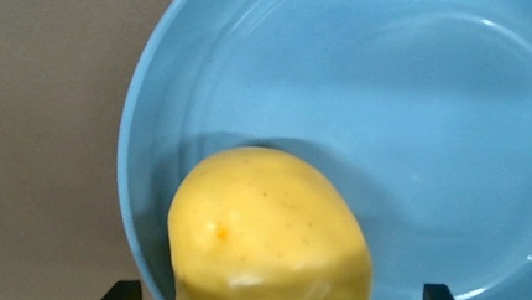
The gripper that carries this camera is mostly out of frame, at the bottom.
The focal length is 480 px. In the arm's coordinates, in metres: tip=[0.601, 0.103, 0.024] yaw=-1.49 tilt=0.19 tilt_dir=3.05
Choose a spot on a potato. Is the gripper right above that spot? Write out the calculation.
Potato: pixel (269, 277)
Spot straight below the gripper: (287, 294)
Gap right in the picture ≈ -0.002 m
Gap up in the picture ≈ 0.024 m
Picture right, in the arm's axes = (cos(yaw), sin(yaw)) = (cos(-1.49), sin(-1.49)) = (0.081, -0.997)
Picture up, in the arm's axes = (-sin(yaw), cos(yaw)) = (0.997, 0.081)
Move = gap right × picture right + gap up × picture up = -0.002 × (0.081, -0.997) + 0.024 × (0.997, 0.081) = (0.024, 0.004) m
Goal = tip + move = (0.601, 0.103) + (0.024, 0.004) = (0.625, 0.107) m
Distance to move = √(0.024² + 0.004²) = 0.024 m
Lined up (within 0.02 m)? 0.024 ≥ 0.02, so no
